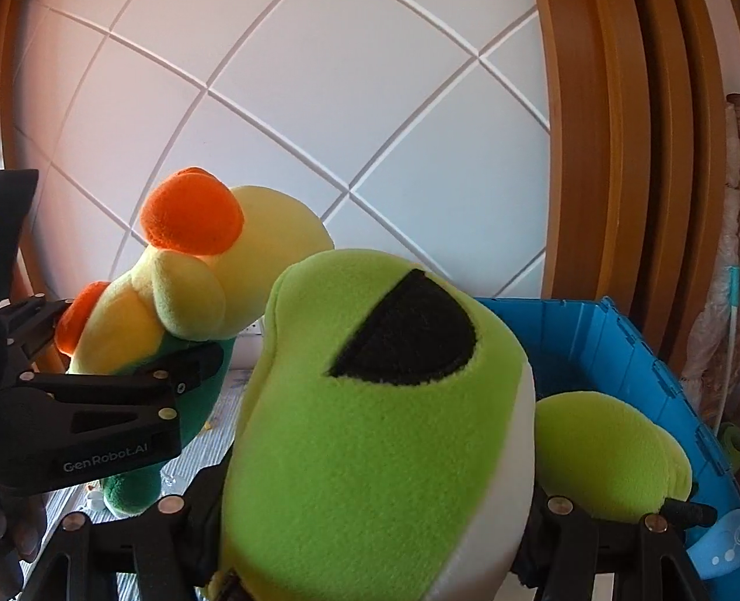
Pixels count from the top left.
The blue container seen at column 627, row 348 — depth, in millimetres? Write null for anything that's not in the picture. -> Somewhere near 399 mm.
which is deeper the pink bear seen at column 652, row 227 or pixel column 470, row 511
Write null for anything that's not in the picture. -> null
